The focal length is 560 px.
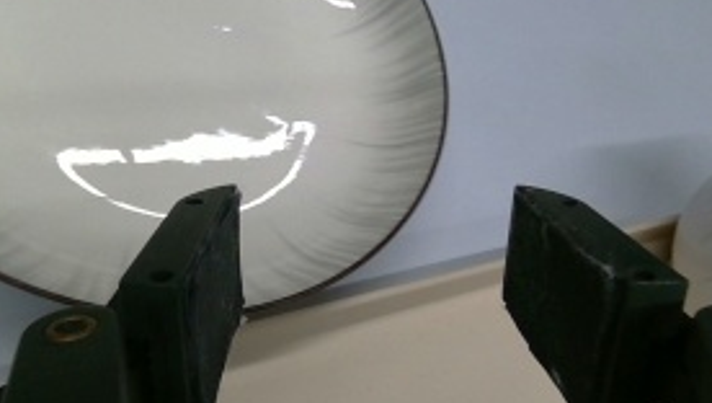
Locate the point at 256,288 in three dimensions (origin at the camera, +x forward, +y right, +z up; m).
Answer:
(0.155, -0.028, -0.024)

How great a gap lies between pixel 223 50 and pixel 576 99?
17.4 cm

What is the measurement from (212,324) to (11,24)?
141 mm

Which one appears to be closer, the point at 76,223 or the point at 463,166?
the point at 76,223

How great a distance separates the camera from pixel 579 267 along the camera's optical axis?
0.08m

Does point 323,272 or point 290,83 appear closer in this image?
point 323,272

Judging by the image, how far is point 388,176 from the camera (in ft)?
0.62

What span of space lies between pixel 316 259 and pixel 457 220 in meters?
0.08

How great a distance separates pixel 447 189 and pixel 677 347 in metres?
0.15

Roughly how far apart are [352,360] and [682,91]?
0.851 ft

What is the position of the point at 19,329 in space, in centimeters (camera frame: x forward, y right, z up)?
(14.7, -9.1, -3.5)

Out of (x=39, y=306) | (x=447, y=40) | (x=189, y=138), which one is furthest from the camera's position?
(x=447, y=40)

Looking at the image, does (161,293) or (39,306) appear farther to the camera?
(39,306)

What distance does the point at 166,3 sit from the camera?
0.650ft

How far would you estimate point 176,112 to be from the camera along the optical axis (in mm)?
185

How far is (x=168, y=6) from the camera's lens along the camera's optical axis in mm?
198

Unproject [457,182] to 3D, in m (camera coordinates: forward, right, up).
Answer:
(0.229, 0.041, 0.008)

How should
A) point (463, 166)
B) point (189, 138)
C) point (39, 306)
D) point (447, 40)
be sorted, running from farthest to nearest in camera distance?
point (447, 40) > point (463, 166) > point (189, 138) > point (39, 306)

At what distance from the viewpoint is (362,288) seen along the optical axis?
0.18 meters

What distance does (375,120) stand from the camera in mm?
206

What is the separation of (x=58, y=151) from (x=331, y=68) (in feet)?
0.33

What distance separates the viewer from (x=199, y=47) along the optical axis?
19.8 centimetres

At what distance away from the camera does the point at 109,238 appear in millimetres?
161
